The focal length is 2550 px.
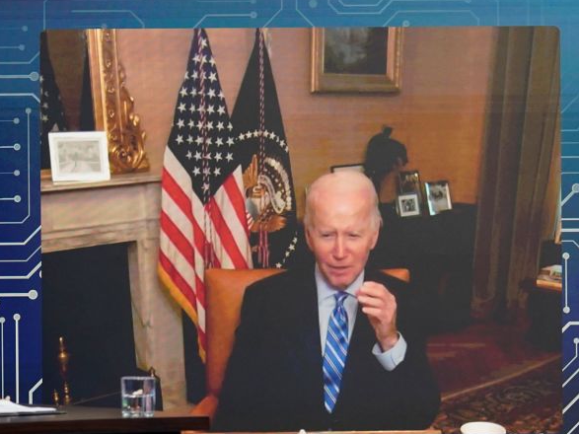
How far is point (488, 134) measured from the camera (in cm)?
962

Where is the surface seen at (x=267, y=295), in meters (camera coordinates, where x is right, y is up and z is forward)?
(-0.08, -0.30, 9.64)

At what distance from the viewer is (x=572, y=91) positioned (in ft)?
31.7

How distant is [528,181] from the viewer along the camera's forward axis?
31.6 feet

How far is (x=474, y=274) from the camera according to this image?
9611mm

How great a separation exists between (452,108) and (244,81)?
792mm

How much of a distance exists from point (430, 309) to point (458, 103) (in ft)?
2.57

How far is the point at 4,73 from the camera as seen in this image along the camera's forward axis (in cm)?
965

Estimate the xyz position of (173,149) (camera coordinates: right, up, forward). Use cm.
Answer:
(-44, 25, 961)

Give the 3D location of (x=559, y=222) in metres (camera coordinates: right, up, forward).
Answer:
(1.02, -0.02, 9.63)

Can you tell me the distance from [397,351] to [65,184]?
4.59ft

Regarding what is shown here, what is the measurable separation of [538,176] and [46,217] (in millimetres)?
1857

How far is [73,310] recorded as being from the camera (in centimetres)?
965

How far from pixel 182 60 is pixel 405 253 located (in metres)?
1.11

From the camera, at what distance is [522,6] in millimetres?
9686

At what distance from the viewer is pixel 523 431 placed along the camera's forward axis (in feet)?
31.6

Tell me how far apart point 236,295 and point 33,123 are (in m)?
1.00

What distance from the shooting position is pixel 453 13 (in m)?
9.68
